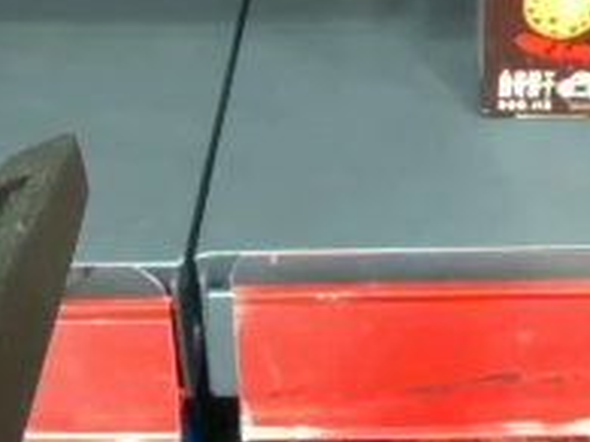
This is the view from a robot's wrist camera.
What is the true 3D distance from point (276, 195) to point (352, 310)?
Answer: As the crow flies, point (276, 195) to point (352, 310) is 4.2 centimetres.
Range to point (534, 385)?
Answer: The camera sees point (534, 385) at a depth of 25.1 centimetres.
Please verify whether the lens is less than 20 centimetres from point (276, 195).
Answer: no
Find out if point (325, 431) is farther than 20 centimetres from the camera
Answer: yes
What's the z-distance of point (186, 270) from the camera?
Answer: As far as I can tell, point (186, 270) is 25.8 centimetres from the camera.
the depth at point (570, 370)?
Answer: From the viewpoint of this photo, point (570, 370) is 24.9 centimetres away.
